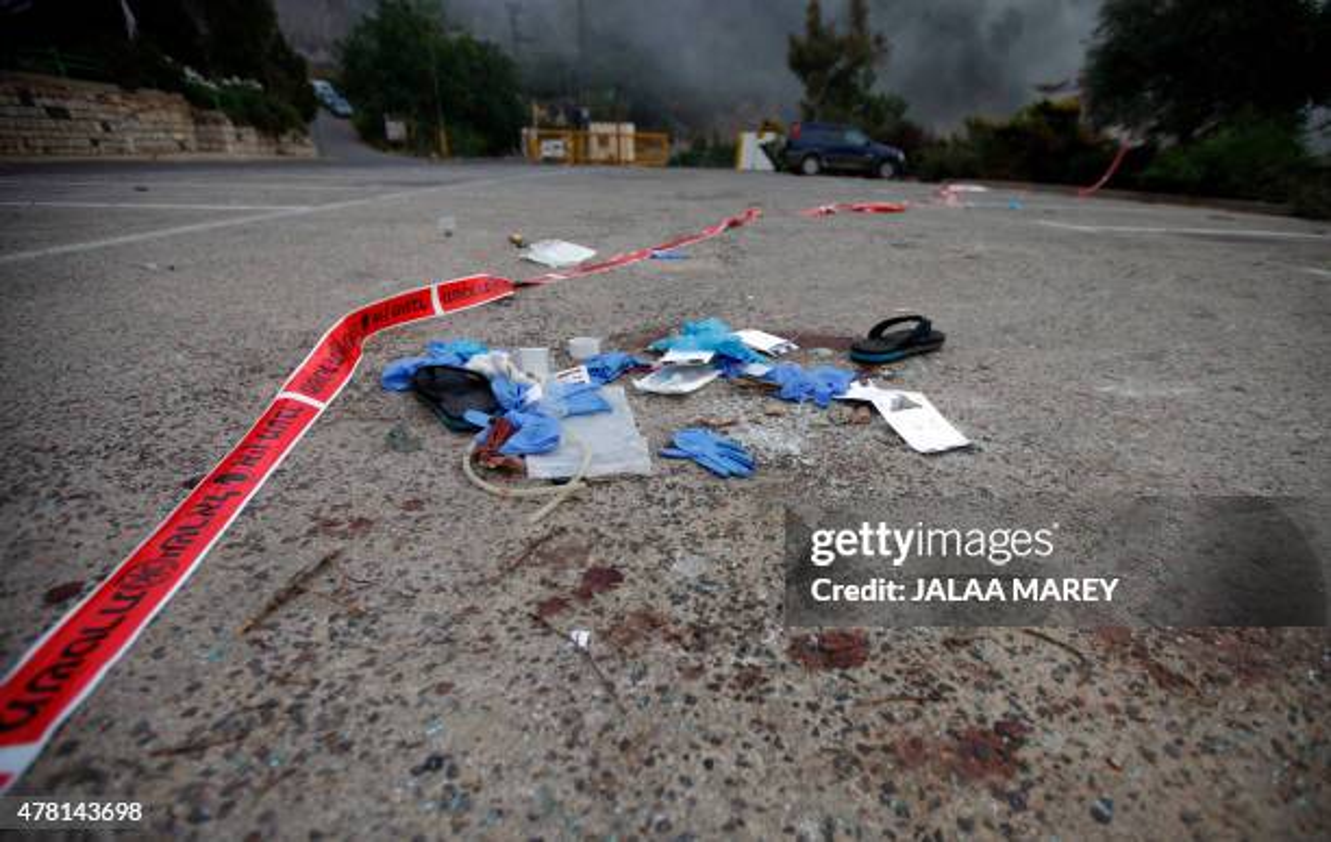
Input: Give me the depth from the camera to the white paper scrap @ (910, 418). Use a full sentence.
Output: The white paper scrap @ (910, 418) sits 1.27 metres from the camera.
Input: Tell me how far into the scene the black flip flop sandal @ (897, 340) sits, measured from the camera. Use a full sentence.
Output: The distance between the lens and the black flip flop sandal @ (897, 340) is 1.58 metres.
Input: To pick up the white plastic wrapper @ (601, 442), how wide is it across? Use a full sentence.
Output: The white plastic wrapper @ (601, 442) is roughly 0.19 metres across.
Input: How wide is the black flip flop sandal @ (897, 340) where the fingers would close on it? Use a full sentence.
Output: From the image, the width of the black flip flop sandal @ (897, 340) is estimated at 0.09 metres.
